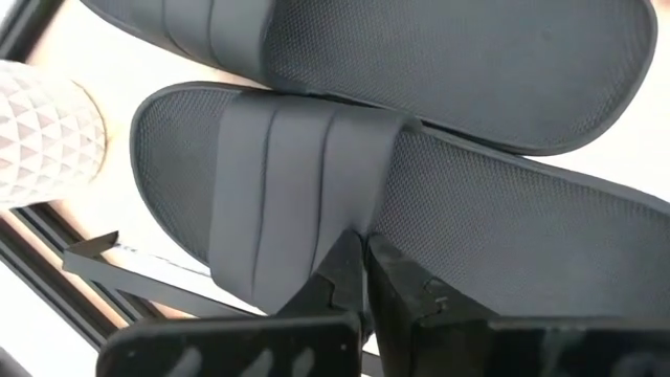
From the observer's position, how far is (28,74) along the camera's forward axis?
0.292 m

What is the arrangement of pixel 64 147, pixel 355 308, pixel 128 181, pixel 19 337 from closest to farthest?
pixel 355 308
pixel 64 147
pixel 128 181
pixel 19 337

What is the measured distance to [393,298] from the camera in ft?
0.242

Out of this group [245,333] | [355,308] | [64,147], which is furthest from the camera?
[64,147]

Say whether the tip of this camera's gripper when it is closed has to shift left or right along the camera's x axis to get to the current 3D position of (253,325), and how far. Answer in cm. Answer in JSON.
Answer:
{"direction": "left", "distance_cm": 1.9}

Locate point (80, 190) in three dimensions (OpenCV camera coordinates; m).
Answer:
(-0.272, -0.002, 0.354)

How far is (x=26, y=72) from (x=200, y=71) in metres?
0.142

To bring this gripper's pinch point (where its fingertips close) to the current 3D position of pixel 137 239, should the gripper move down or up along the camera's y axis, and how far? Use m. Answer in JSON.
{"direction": "down", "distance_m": 0.032}

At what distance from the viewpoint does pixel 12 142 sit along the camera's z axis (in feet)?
0.845

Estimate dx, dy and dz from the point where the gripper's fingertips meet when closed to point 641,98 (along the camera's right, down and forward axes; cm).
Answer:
(23.6, -9.4, 16.2)

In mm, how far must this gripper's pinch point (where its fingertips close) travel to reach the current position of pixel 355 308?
48

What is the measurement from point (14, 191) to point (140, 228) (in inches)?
4.23

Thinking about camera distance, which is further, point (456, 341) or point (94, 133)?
point (94, 133)

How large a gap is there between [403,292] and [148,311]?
0.374 metres

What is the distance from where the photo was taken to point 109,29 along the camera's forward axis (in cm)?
32.8

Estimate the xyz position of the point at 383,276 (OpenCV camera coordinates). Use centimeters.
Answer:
(1.1, 2.0, 8.0)

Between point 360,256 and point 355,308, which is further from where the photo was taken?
point 360,256

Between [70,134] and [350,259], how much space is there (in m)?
0.339

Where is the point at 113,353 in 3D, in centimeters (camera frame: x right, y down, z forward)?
(-2.4, 1.7, 3.6)

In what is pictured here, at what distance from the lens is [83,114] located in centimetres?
32.1

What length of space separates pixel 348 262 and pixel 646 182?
329mm

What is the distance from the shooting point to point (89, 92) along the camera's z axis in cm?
34.2

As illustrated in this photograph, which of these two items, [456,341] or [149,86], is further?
[149,86]

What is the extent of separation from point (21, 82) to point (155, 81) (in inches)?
3.91

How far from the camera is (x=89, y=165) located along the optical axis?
0.334 metres

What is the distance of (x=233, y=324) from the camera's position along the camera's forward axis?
0.116ft

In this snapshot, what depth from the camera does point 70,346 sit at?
39.5cm
